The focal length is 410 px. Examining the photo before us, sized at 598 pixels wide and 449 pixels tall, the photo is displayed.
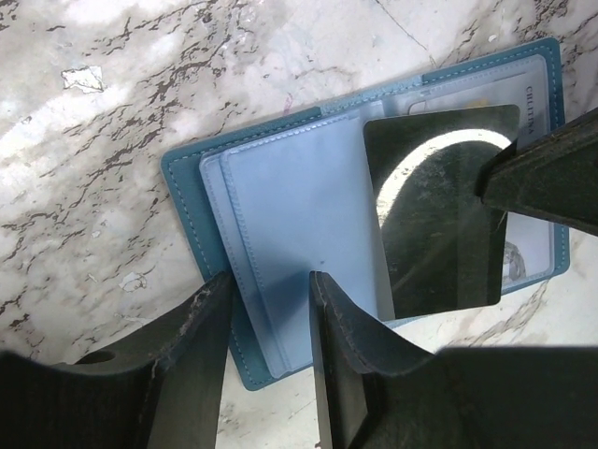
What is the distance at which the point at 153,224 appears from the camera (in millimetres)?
141

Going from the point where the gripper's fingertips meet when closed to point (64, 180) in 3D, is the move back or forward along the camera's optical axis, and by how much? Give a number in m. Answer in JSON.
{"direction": "back", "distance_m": 0.020}

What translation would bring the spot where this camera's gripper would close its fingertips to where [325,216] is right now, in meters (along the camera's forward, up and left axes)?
(0.009, 0.024, -0.020)

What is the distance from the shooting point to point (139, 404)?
0.053 metres

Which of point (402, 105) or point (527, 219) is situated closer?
point (402, 105)

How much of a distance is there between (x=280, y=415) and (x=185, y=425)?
0.380 feet

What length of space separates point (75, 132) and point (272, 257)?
0.260ft

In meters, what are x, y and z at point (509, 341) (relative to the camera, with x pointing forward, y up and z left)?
(0.213, -0.062, -0.111)

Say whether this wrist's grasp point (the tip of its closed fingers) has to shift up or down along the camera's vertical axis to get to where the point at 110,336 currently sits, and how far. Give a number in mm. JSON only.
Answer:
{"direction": "down", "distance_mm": 20}

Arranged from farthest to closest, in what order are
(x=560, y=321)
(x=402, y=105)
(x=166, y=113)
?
(x=560, y=321) > (x=402, y=105) > (x=166, y=113)

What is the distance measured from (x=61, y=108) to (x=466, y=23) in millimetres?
149

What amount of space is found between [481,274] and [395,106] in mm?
81

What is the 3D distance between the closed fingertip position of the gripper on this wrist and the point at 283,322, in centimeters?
2.6

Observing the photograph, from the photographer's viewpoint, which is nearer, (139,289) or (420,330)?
(139,289)

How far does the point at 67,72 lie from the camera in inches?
4.76

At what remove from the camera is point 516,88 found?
0.166 meters

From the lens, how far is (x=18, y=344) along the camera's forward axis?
13.7 centimetres

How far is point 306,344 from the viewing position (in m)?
0.171

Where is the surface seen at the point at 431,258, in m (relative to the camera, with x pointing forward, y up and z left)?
(0.170, -0.014, -0.055)

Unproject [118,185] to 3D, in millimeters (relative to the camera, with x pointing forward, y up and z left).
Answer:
(134, 13, 60)

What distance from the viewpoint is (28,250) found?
0.427 ft

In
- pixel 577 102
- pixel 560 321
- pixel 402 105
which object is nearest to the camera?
pixel 402 105

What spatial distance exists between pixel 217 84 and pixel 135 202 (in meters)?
0.048

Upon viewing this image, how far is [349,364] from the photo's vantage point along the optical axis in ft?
0.216

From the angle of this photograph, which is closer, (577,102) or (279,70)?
(279,70)

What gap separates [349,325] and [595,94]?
17.7 cm

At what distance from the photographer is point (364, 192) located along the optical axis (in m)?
0.160
